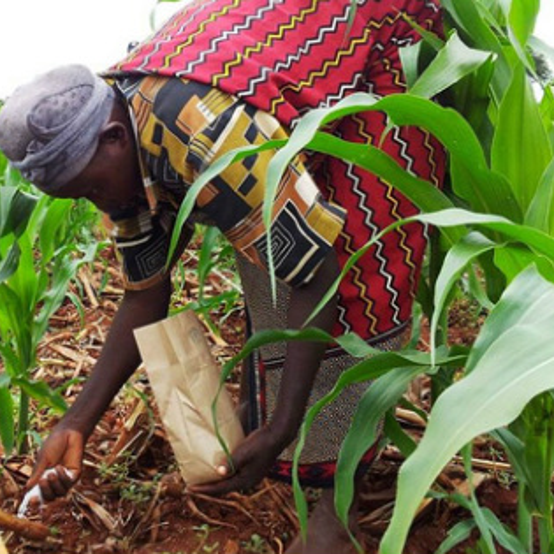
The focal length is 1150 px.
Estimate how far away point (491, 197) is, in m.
1.937
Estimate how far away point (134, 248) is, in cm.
266.9
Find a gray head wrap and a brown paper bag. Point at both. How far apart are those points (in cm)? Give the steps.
Gray head wrap: pixel (53, 123), depth ≈ 220.8 cm
Brown paper bag: pixel (189, 394), depth ≈ 241.7 cm
Difference across the image ≈ 60.6 cm
Depth difference = 241.7 − 220.8 = 20.9 cm
Straight-line distance = √(difference across the image² + depth difference²) = √(60.6² + 20.9²) = 64.1 cm
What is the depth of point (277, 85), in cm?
226.5
